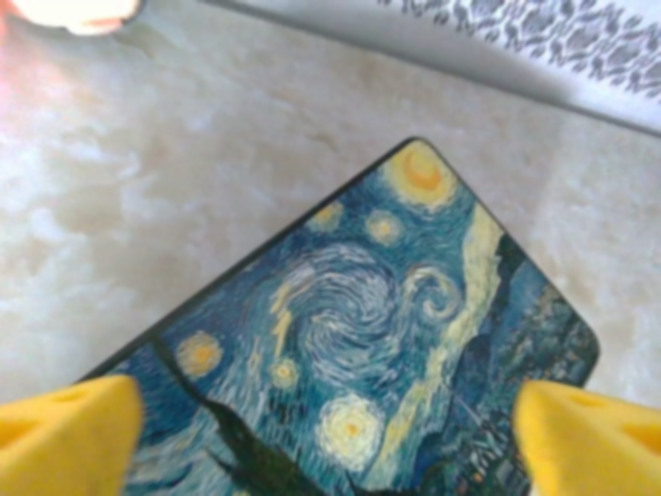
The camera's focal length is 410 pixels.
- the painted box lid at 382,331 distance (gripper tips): 11 cm
